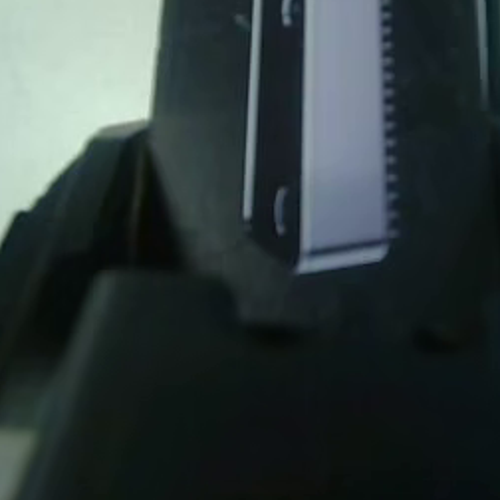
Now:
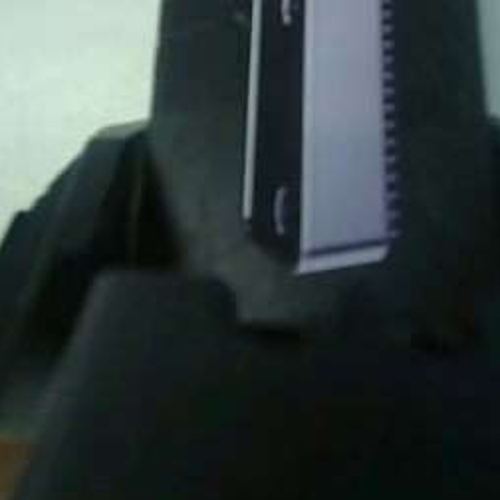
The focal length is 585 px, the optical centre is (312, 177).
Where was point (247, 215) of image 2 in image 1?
moved
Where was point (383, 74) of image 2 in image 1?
moved
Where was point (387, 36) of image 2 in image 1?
moved
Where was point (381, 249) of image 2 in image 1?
moved
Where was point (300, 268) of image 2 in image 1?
moved
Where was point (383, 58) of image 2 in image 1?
moved
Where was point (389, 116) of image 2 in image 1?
moved
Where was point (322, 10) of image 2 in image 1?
moved
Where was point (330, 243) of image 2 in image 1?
moved
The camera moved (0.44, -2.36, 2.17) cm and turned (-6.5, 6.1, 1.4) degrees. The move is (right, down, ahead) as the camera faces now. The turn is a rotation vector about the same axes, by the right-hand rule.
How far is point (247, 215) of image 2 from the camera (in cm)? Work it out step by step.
In image 1: it moved, so can't triangulate
Depth ≈ 9.2 cm
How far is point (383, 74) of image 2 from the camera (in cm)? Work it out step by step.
In image 1: it moved, so can't triangulate
Depth ≈ 9.8 cm
